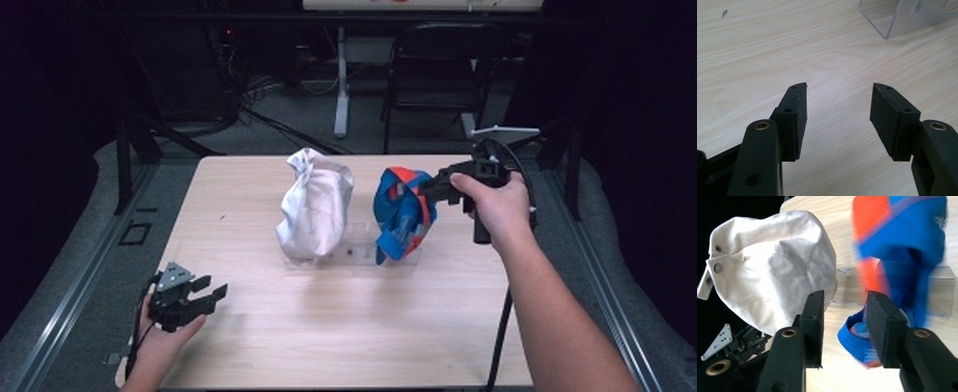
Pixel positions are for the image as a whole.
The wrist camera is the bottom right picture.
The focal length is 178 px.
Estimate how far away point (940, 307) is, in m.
0.285
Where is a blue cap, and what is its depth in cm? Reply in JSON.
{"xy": [898, 257], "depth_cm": 12.0}
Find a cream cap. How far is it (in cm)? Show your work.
Location: (776, 269)
Edge pixels: (700, 282), (835, 267)
Apparent span = √((835 - 700)² + (282 - 267)²) = 136 px
Physical span ≈ 18.5 cm
Depth = focal length × physical span / apparent span = 178 × 18.5 / 136 = 24.2 cm
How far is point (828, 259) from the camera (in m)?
0.272
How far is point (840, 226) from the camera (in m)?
0.451
